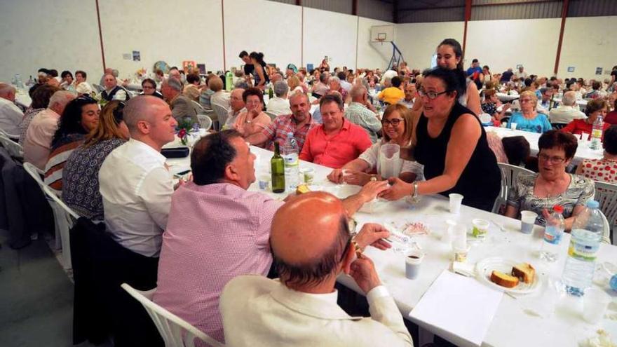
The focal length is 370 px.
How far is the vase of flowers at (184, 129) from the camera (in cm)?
382.4
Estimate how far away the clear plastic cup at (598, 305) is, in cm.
126.5
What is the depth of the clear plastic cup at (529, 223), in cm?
176.2
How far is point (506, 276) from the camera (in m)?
1.444
